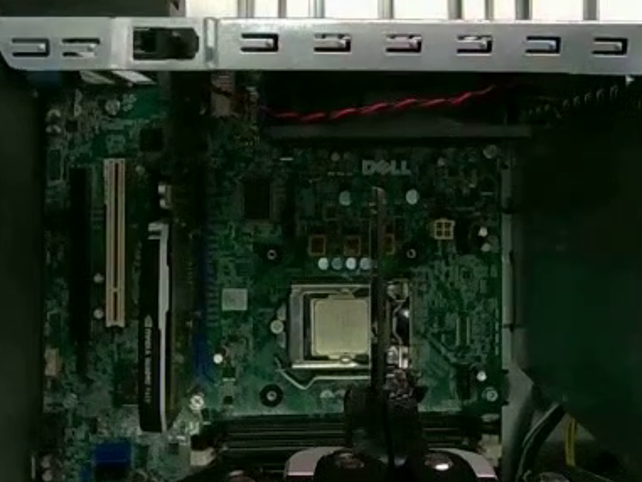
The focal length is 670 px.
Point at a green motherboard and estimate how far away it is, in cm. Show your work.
Position in the image: (275, 342)
Endpoints: (46, 306), (501, 311)
Size in pixels = √((501 - 46)² + (311 - 306)²) = 455 px
Actual size ≈ 24.3 cm
Depth = focal length · actual size / size in pixels = 670 · 24.3 / 455 = 35.8 cm
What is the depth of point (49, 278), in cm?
34.9
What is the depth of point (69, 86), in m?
0.353
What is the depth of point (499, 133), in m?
0.220
